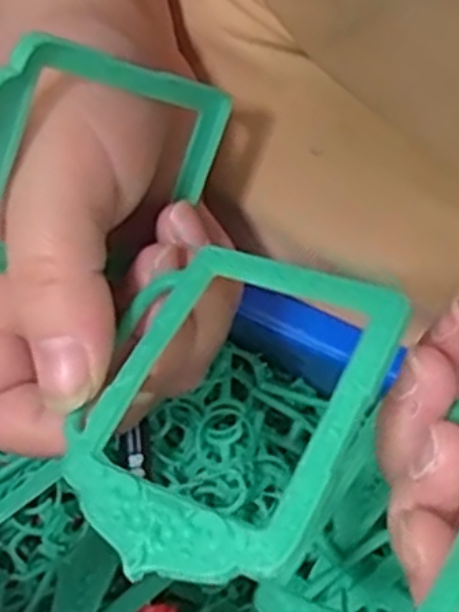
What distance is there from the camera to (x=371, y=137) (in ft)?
0.745

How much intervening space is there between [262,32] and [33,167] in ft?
0.307

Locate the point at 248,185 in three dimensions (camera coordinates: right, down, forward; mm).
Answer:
(5, -34, 243)

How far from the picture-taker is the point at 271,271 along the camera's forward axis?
0.601ft

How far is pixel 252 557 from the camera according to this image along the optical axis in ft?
0.484

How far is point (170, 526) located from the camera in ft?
0.506

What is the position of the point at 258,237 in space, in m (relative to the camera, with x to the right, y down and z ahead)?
(0.008, -0.020, 0.252)

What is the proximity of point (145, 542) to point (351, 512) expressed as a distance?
10.9 cm

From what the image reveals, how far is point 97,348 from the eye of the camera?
6.91 inches

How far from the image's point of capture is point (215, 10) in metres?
0.245

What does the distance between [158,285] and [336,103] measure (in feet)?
0.254

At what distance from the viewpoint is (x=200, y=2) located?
0.247 m

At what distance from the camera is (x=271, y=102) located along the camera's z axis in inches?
9.29

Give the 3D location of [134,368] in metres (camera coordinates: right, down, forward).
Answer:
(-0.020, 0.013, 0.177)

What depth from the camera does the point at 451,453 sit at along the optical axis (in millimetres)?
177
